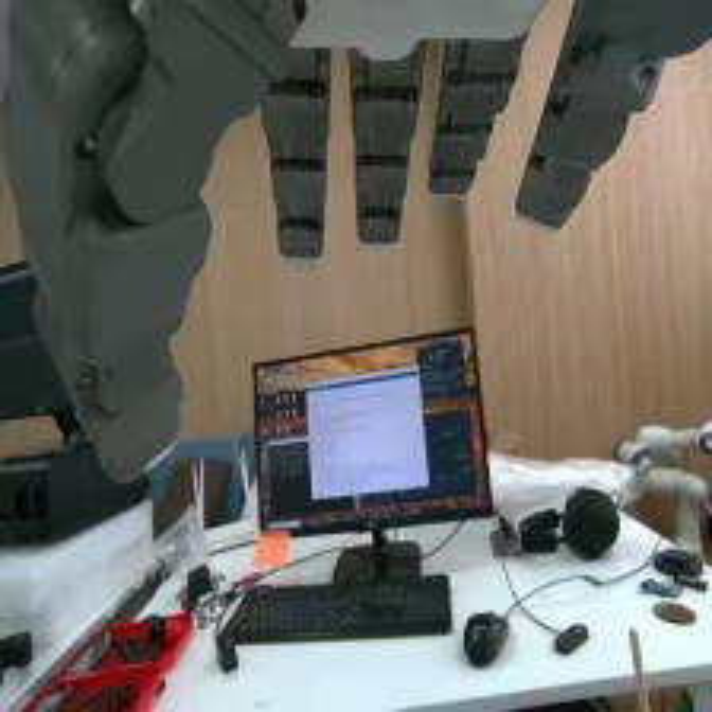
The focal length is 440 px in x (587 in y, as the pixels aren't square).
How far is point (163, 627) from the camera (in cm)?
82.6
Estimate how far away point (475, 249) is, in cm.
238.1
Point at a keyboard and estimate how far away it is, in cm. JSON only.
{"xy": [417, 605], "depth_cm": 80.7}
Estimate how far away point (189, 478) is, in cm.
230.9
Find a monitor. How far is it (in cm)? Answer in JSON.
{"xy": [379, 440], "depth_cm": 99.0}
